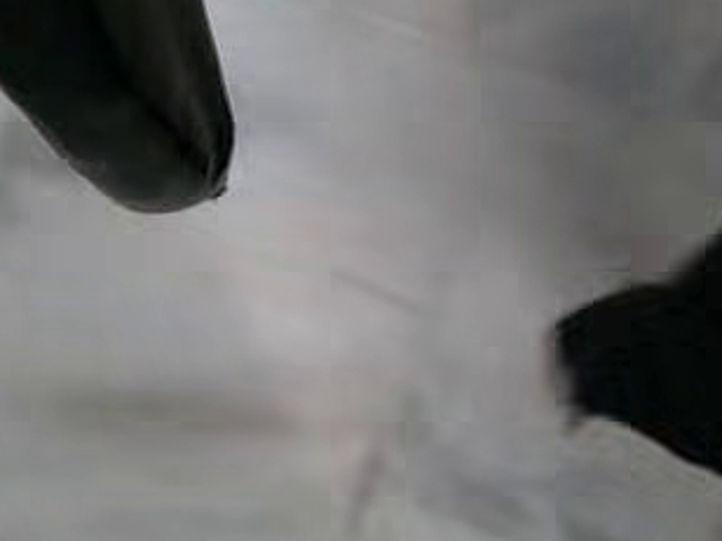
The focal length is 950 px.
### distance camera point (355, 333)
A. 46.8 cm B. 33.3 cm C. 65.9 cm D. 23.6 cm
C

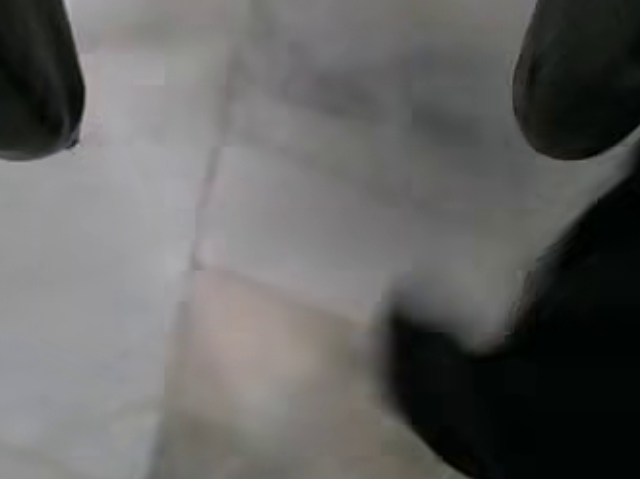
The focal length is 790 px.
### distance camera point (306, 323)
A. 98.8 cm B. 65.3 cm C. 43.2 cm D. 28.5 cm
B

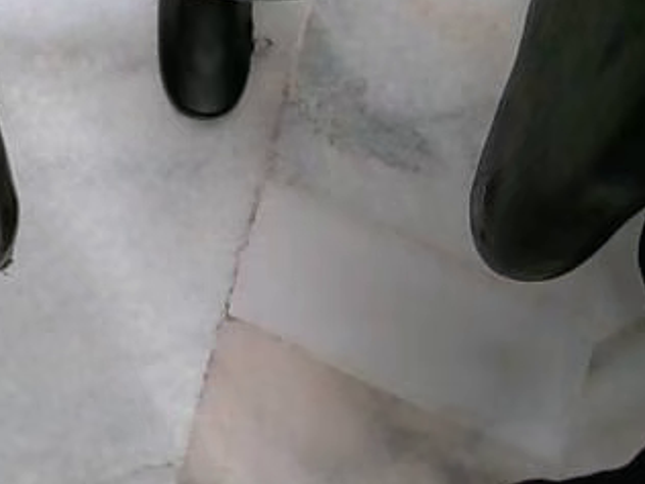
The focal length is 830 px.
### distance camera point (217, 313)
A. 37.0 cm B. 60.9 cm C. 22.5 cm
B

